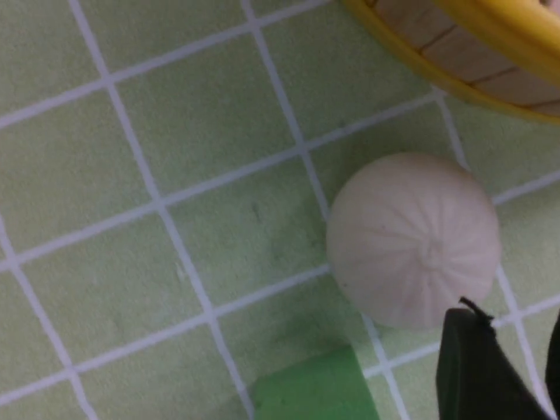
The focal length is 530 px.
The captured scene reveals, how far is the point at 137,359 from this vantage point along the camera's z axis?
0.172m

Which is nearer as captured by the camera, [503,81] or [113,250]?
[503,81]

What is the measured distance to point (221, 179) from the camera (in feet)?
0.551

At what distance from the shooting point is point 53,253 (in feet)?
0.552

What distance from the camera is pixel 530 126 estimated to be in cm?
17.0

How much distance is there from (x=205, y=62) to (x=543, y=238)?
0.408 feet

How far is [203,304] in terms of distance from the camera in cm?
17.1

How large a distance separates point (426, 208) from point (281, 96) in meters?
0.057

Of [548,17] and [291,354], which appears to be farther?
[291,354]

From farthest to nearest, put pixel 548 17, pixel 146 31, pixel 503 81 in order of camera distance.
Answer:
pixel 146 31, pixel 503 81, pixel 548 17

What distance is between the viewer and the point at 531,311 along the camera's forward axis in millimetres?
175

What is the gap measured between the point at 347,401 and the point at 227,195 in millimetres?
72

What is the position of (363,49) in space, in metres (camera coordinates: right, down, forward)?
(0.026, -0.051, 0.166)

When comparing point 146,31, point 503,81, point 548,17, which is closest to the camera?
point 548,17

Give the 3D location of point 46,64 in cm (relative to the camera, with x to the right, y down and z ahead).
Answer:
(-6.9, -4.3, 16.3)

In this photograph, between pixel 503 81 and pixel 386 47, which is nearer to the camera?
pixel 503 81

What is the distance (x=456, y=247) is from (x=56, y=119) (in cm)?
12.8

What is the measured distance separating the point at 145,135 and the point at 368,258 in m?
0.079

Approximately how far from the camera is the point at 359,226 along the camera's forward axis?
0.539ft

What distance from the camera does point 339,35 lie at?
0.541ft

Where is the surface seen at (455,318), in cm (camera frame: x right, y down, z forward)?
(3.6, 2.2, 10.7)

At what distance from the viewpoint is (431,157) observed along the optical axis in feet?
0.544
